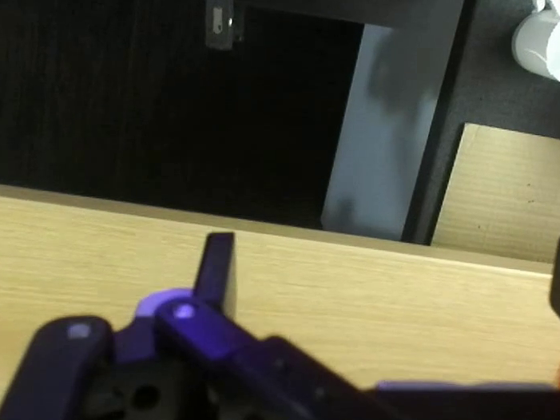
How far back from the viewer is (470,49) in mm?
620

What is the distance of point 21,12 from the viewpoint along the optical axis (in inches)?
44.71

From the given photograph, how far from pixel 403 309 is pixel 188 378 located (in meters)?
0.450

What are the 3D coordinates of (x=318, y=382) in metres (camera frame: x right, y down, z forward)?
(0.006, 0.026, 0.089)

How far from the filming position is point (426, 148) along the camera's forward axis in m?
0.682

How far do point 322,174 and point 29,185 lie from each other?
636mm

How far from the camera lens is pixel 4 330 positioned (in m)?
0.514

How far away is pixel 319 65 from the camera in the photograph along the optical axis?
121.3 cm

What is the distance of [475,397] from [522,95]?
0.617m

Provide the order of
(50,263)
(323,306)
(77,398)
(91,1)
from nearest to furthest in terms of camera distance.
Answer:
1. (77,398)
2. (50,263)
3. (323,306)
4. (91,1)

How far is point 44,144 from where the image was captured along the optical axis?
4.072ft

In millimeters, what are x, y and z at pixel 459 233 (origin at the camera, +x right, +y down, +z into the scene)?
(215, 28, 698)

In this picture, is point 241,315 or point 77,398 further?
point 241,315

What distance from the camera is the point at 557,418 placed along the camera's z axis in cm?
9.1

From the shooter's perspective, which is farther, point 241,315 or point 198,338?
point 241,315

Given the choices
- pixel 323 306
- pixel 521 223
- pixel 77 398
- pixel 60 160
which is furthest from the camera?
pixel 60 160

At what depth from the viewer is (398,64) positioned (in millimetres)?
859

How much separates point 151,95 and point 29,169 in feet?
1.020

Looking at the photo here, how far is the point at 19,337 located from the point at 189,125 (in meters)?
0.783

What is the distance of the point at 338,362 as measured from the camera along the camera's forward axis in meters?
0.552

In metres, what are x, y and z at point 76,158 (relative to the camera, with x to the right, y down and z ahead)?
(-0.435, -0.111, 1.258)

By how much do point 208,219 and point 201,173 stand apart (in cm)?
79.2

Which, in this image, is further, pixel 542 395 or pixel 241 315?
pixel 241 315
